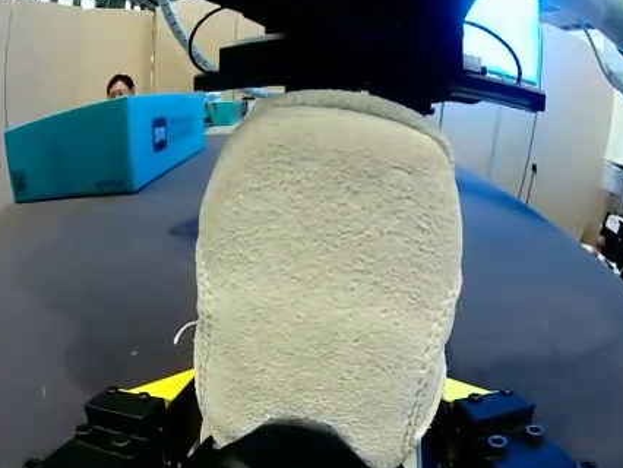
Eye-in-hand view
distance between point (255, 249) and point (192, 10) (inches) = 115.8
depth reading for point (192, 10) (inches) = 79.5
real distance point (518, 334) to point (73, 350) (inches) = 11.1
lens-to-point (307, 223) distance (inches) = 2.6
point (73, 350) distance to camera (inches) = 5.2
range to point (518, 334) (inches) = 6.6
